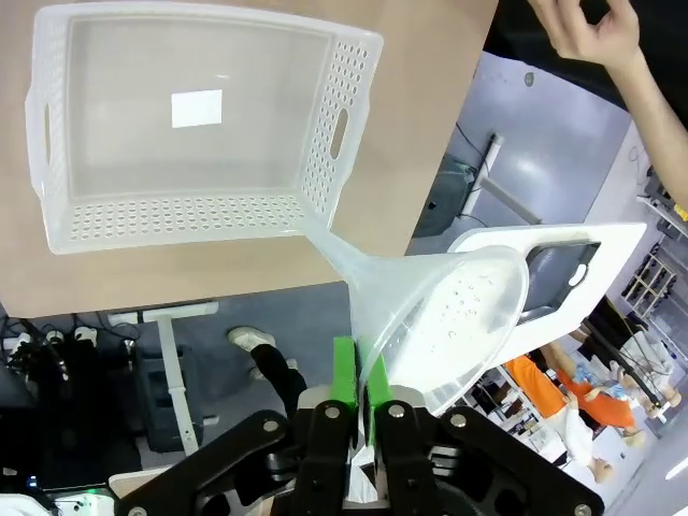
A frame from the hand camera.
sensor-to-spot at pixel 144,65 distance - 11.4 inches
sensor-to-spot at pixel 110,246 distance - 12.2 inches
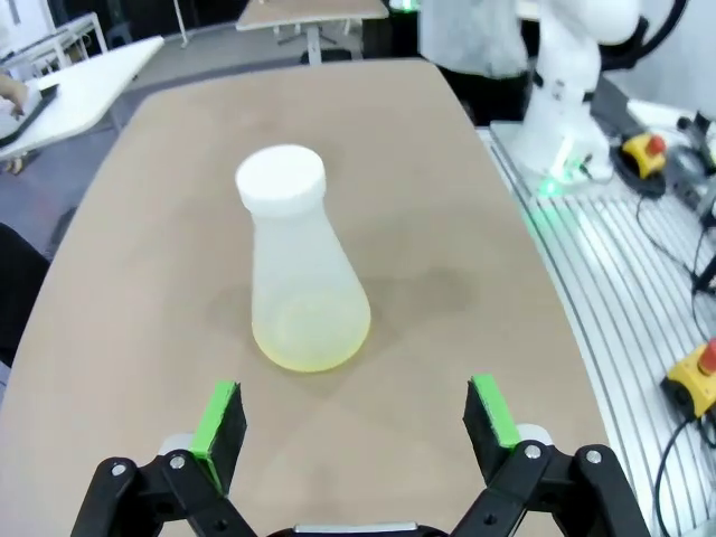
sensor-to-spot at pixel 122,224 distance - 18.2 inches
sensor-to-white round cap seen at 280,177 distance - 8.7 inches
